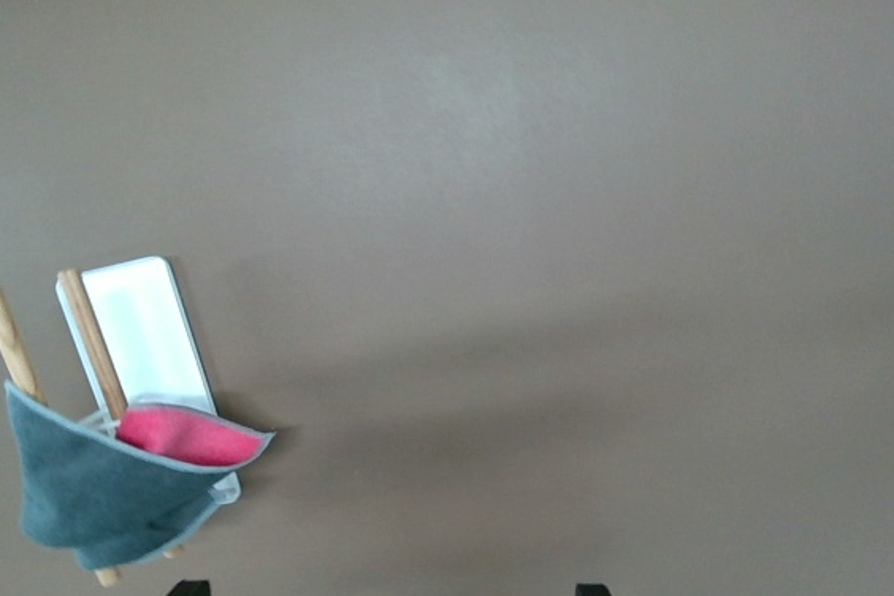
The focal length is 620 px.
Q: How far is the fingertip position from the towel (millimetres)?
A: 378
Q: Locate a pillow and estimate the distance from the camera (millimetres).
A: pillow not found
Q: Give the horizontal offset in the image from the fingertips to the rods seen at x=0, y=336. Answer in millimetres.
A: left by 298
